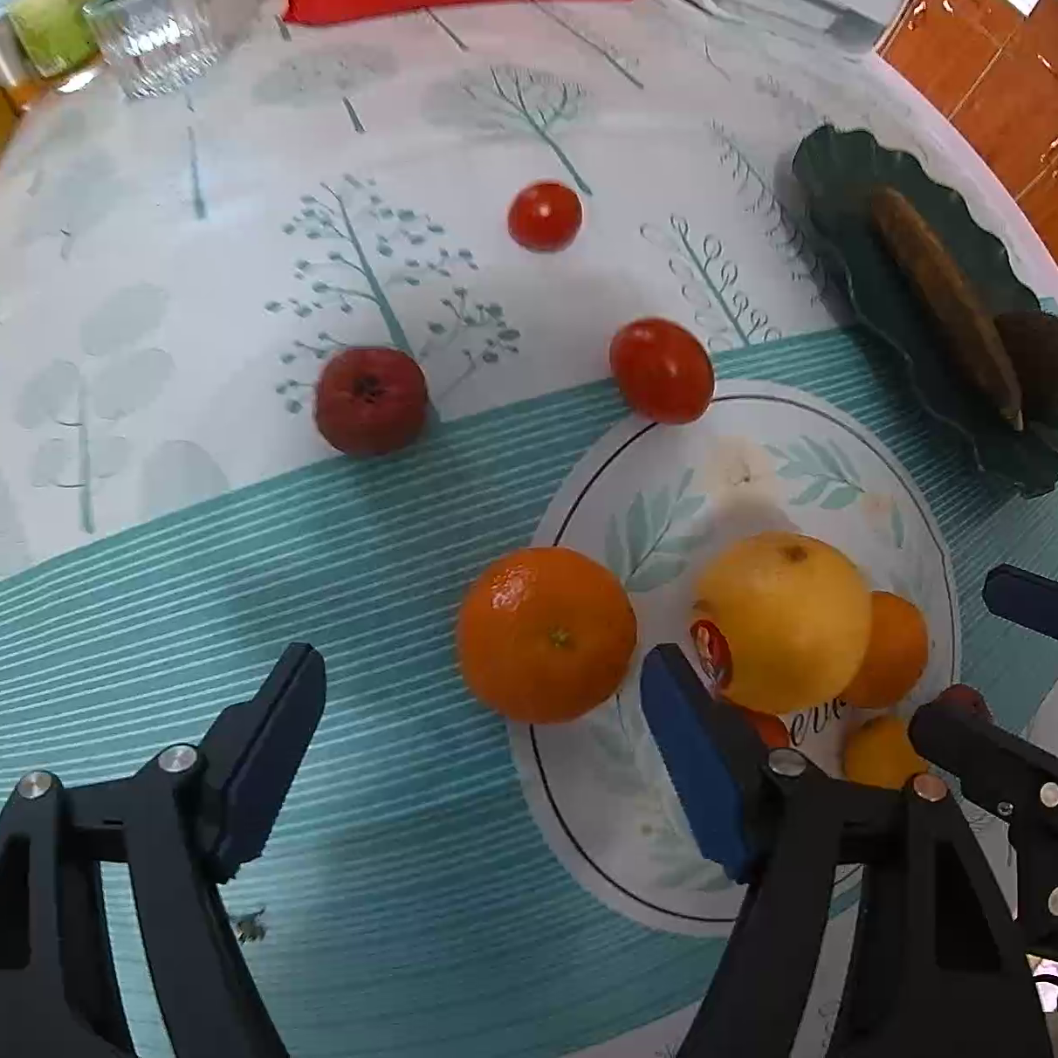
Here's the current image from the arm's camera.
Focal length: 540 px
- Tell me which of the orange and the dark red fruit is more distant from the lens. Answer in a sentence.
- As for the orange and the dark red fruit, the farther away is the dark red fruit.
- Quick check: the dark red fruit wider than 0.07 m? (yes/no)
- No.
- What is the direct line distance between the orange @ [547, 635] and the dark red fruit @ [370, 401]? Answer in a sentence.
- The dark red fruit lies at a distance from the orange of about 0.076 m.
